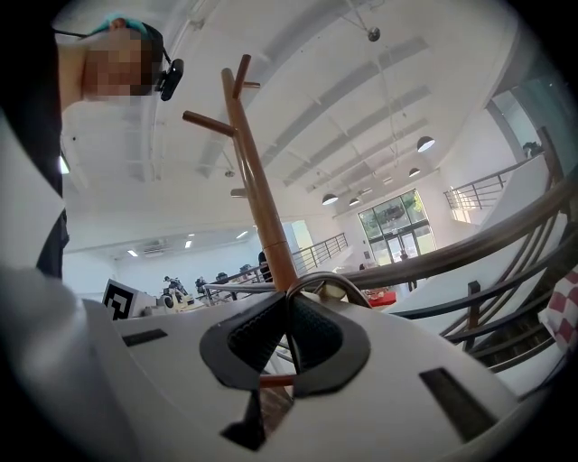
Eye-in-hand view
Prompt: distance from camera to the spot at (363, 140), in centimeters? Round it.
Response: 346 cm from the camera.

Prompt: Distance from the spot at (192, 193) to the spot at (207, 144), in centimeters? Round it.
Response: My estimate is 147 cm.

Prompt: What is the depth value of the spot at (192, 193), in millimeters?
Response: Approximately 3184 mm.

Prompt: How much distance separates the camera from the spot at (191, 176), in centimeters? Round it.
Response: I'd estimate 291 cm.

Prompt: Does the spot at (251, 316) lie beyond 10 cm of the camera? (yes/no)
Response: no

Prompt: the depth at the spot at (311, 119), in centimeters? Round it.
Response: I'd estimate 261 cm.

